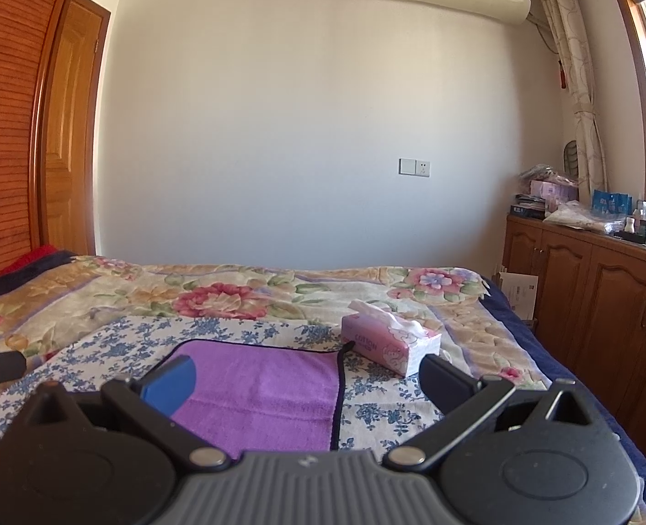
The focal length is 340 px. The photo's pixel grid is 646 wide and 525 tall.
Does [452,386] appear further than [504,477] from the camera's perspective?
Yes

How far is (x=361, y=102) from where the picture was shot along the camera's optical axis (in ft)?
5.506

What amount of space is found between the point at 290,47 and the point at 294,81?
218 millimetres

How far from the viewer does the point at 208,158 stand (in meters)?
1.767

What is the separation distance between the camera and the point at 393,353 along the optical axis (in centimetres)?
50.2

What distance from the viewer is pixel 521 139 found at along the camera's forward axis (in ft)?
5.455

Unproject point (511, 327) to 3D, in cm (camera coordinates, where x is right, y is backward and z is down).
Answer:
(47.4, -74.5, 15.6)

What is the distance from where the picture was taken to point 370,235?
1827 millimetres

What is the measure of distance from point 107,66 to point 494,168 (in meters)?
2.510

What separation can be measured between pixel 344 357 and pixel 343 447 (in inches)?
8.94

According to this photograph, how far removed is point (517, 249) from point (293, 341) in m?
1.537

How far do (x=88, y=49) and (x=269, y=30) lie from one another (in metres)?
1.165

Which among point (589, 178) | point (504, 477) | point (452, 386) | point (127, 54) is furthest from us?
point (127, 54)

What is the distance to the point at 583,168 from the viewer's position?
1.288m

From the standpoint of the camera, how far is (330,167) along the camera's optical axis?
5.785 feet

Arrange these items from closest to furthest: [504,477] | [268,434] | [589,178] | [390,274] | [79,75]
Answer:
[504,477], [268,434], [390,274], [589,178], [79,75]

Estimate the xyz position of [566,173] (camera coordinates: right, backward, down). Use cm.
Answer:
(137.9, -150.9, -51.9)

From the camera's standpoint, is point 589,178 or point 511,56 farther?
point 511,56

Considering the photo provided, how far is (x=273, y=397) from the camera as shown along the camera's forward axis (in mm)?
417

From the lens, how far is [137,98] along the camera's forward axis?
168.0 cm

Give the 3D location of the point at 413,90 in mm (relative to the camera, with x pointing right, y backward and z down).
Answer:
(500, -1651, -947)

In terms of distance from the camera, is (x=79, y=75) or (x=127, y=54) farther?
(x=127, y=54)

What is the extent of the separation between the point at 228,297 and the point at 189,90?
4.737 feet
